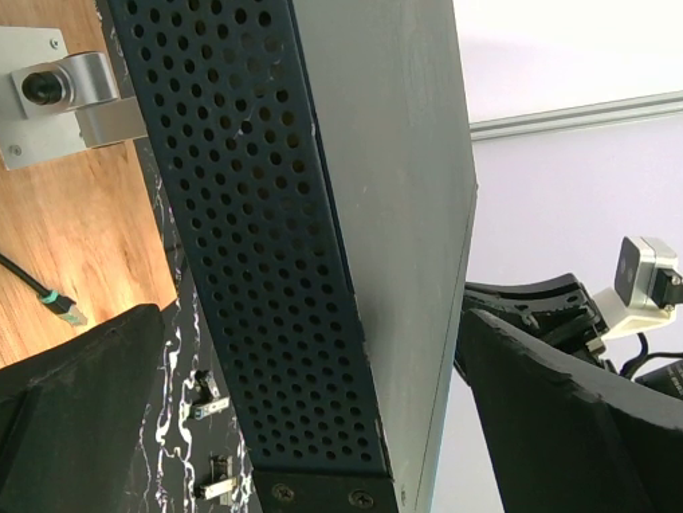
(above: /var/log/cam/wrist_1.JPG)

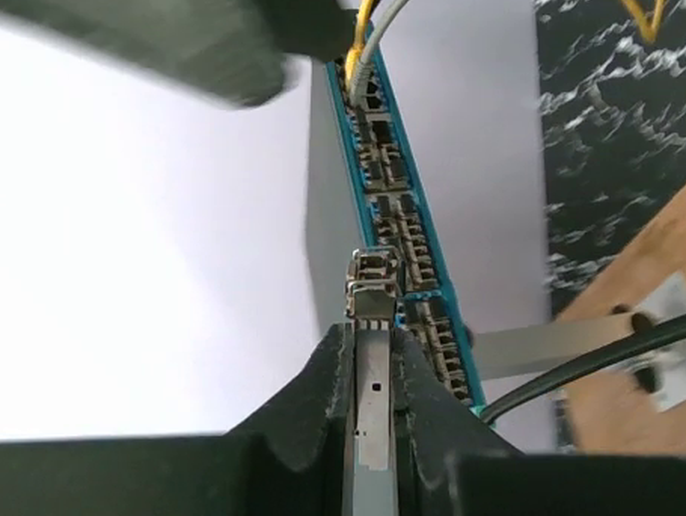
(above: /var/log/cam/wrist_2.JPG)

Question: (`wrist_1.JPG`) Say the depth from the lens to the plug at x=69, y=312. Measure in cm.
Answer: 39.9

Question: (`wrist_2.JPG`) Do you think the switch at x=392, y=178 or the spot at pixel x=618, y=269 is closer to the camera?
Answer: switch at x=392, y=178

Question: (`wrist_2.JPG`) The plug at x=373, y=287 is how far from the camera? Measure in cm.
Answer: 12.0

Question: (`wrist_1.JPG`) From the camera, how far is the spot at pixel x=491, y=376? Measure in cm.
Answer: 12.8

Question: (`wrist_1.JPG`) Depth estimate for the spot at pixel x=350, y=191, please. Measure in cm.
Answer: 12.8

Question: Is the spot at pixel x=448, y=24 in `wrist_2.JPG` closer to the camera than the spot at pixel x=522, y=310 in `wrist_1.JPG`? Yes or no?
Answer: No

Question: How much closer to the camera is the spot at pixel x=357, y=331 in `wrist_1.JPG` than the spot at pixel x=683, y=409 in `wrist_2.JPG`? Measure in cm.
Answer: 37.3

